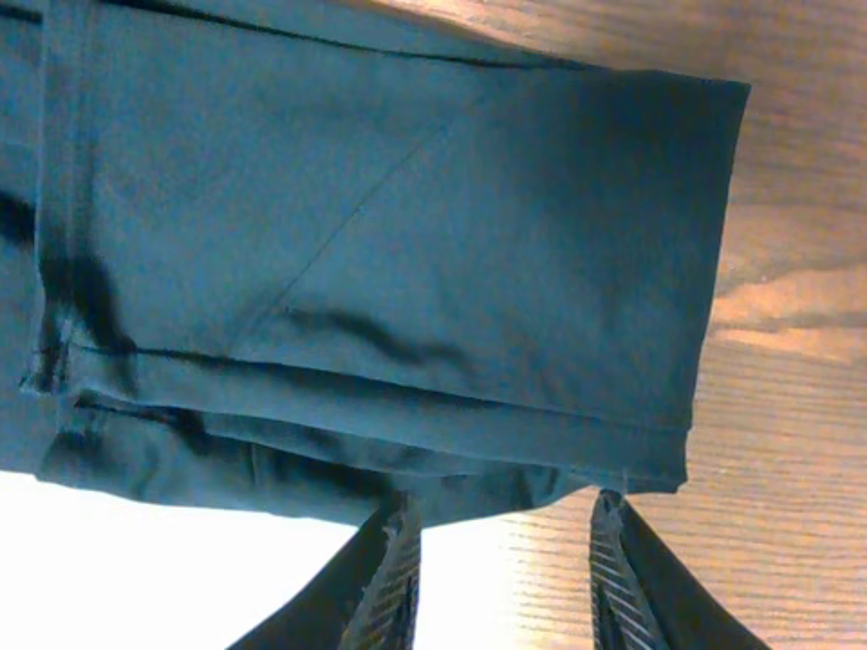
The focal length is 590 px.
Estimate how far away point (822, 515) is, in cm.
25.6
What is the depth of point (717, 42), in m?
0.217
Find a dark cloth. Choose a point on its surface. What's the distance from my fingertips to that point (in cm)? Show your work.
Where the fingertips would meet: at (506, 537), depth ~ 9.5 cm
Dark cloth: at (378, 213), depth ~ 21.1 cm
Ahead = object depth - fingertip depth = 21.1 - 9.5 = 11.6 cm
Right of the fingertips ~ -4.6 cm
Down from the fingertips ~ -7.4 cm
Total distance = sqrt(ahead**2 + right**2 + down**2) = sqrt(11.6**2 + (-4.6)**2 + (-7.4)**2) = 14.5 cm
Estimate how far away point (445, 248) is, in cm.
21.3
